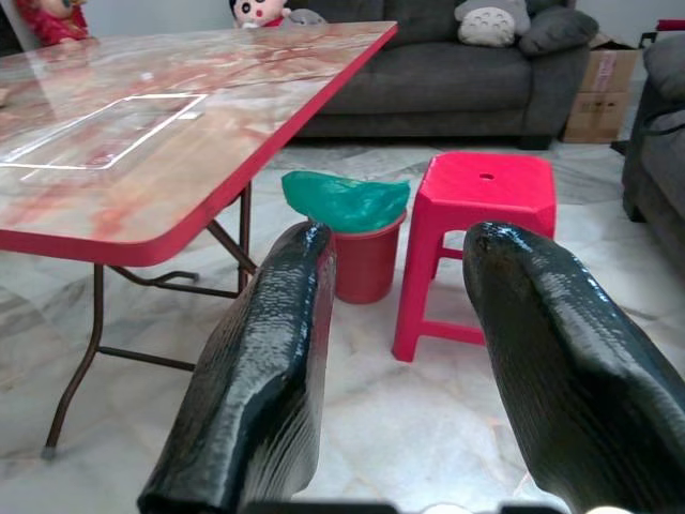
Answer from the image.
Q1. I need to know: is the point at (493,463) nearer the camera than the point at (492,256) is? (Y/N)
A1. N

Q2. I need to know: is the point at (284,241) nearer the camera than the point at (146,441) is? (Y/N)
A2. Y

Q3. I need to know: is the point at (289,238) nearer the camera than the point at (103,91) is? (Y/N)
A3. Y

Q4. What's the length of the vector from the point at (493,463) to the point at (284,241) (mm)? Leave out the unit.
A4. 888

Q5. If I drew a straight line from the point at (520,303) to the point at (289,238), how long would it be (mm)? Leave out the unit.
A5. 43

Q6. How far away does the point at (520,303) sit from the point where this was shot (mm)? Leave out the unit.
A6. 70

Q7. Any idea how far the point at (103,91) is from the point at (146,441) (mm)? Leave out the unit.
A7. 704

